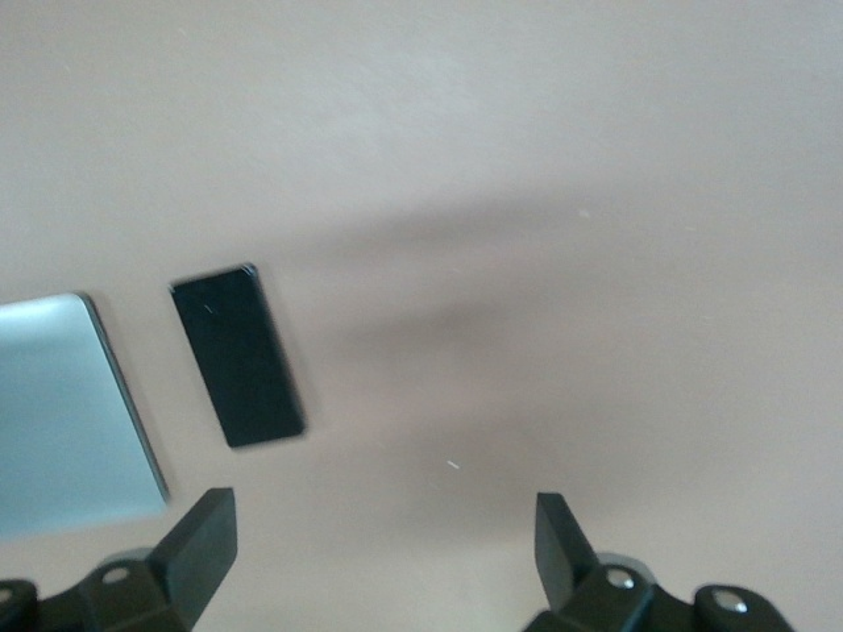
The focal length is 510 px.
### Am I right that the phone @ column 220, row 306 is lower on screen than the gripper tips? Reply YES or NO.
NO

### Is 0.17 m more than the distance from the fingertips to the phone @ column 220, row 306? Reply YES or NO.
NO

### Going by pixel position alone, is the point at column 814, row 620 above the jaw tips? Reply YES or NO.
NO

